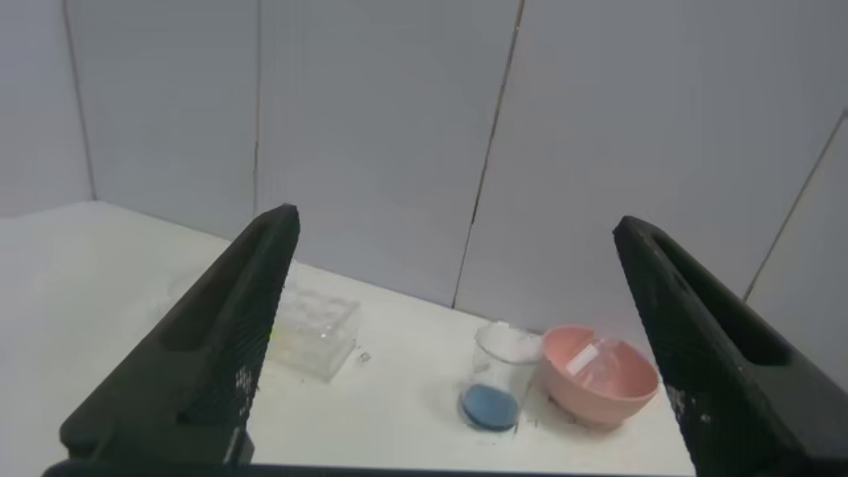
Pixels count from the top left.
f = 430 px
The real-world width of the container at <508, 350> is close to 7.0 cm.
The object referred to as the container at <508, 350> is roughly 12.1 cm long.
